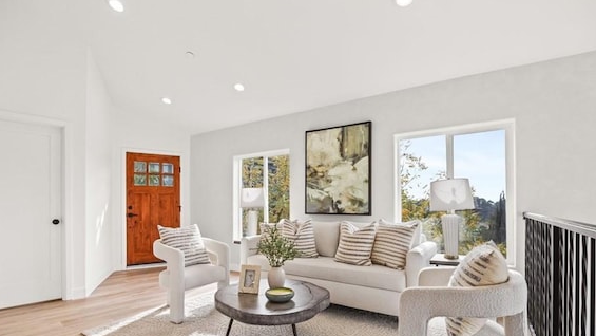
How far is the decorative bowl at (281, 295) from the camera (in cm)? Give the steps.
Opposite edges: (265, 295), (294, 294)
Physical size ≈ 21.4 cm
Size in pixels = √((294 - 265)² + (295 - 294)²) = 29 px
Focal length ≈ 330 px
Depth = focal length × physical size / size in pixels = 330 × 21.4 / 29 = 243.5 cm
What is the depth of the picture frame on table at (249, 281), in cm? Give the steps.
Opposite edges: (249, 264), (249, 294)
Physical size ≈ 24.5 cm
Size in pixels = 294 - 264 = 30 px
Depth = focal length × physical size / size in pixels = 330 × 24.5 / 30 = 269.5 cm
